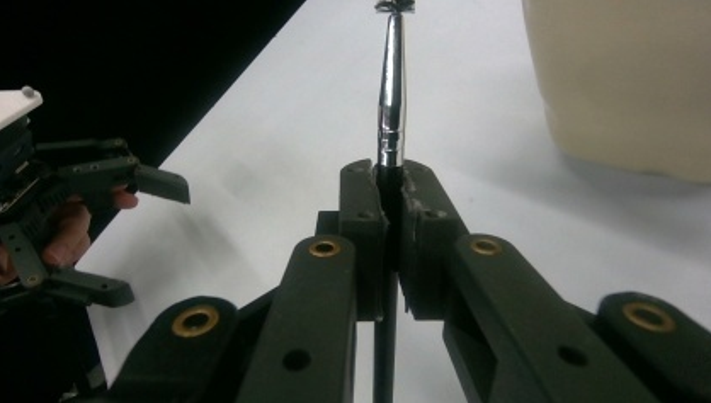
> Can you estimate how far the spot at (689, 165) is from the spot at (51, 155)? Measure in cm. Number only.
35.9
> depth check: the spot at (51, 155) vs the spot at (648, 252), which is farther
spot at (51, 155)
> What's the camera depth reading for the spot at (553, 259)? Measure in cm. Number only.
16.9
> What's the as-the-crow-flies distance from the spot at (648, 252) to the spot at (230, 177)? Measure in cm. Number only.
32.0
